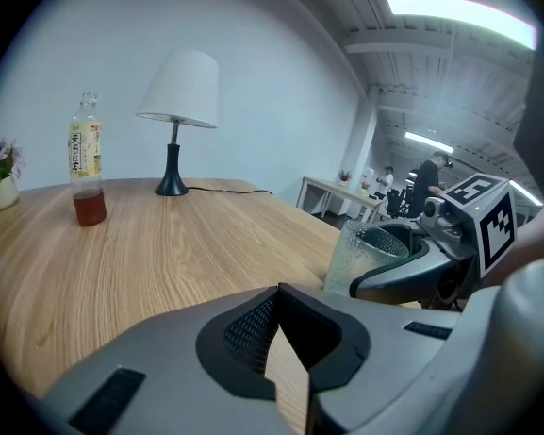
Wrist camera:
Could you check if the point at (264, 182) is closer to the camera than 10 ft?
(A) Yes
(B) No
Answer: (A) Yes
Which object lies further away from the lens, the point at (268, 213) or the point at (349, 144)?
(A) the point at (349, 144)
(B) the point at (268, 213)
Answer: (A) the point at (349, 144)
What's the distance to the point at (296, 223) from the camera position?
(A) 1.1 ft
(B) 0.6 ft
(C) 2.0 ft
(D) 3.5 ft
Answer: (A) 1.1 ft
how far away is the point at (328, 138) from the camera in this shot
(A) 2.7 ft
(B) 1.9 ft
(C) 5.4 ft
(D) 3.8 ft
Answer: (C) 5.4 ft
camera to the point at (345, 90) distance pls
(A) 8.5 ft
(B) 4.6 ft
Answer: (B) 4.6 ft
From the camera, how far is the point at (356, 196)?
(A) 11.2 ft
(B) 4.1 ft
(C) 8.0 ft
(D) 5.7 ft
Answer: (B) 4.1 ft
